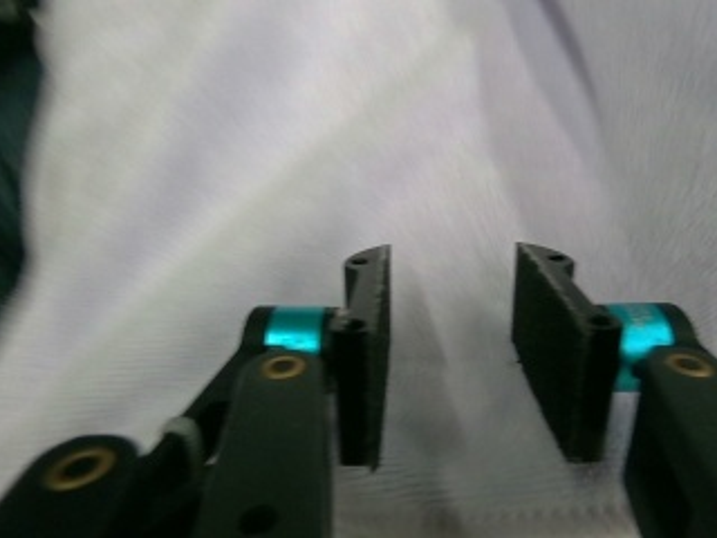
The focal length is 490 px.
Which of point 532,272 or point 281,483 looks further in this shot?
point 532,272

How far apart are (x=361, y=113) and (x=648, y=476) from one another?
0.14 meters

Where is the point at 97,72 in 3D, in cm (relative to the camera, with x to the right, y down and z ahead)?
(-8.9, -6.8, 17.5)

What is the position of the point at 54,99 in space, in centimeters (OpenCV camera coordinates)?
(-10.5, -5.9, 17.8)

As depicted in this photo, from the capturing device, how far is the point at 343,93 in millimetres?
169

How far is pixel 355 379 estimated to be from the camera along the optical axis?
76 mm

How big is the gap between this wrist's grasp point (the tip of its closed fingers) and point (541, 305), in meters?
0.03

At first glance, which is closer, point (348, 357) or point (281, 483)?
point (281, 483)

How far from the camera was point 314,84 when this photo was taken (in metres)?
0.17

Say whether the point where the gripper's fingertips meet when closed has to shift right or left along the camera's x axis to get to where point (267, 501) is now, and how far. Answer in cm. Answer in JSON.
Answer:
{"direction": "left", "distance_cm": 2.8}

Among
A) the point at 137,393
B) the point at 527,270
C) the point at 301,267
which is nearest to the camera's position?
the point at 527,270

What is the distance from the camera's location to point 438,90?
166 mm

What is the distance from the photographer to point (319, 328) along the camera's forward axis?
81 millimetres

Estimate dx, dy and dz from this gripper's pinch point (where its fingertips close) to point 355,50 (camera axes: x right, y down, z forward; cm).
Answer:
(-2.0, -8.2, 5.8)

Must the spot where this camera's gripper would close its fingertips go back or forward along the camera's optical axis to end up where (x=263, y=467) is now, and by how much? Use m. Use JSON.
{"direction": "back", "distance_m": 0.058}

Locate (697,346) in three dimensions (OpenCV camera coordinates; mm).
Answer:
(53, 12, 72)

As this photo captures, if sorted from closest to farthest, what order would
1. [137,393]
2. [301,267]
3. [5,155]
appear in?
[137,393], [301,267], [5,155]

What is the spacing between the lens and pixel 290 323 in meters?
0.08

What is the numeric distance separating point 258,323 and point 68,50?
15.7 centimetres

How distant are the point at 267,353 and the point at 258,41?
13.2 cm

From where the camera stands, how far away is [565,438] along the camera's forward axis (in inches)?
3.07

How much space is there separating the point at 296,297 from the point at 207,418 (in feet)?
0.27

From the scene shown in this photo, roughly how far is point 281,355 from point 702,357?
62 millimetres

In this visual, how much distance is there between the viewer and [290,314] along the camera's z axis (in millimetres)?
84

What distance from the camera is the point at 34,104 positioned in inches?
11.86

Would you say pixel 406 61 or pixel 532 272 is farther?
pixel 406 61

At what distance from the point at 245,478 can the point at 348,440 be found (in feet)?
0.10
